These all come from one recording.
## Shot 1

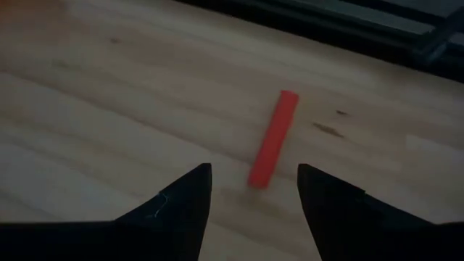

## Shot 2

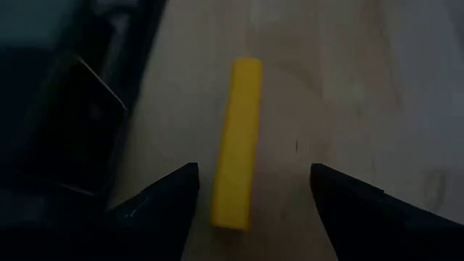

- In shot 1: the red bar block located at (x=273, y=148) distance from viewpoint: 170 mm
